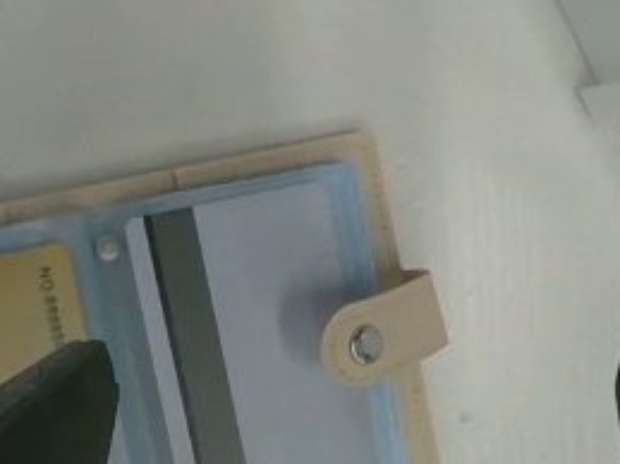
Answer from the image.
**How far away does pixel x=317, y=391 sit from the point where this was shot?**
28 cm

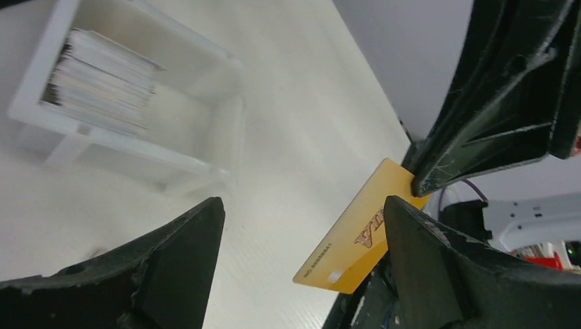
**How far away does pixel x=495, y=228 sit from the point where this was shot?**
45 cm

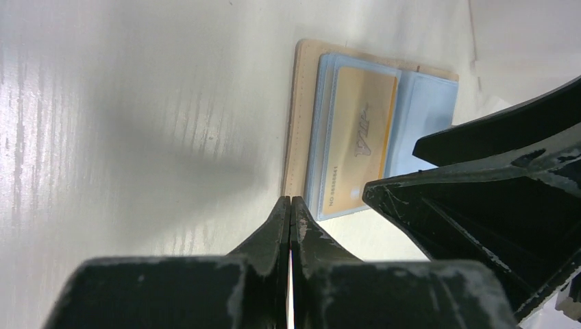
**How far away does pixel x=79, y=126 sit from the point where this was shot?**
11 cm

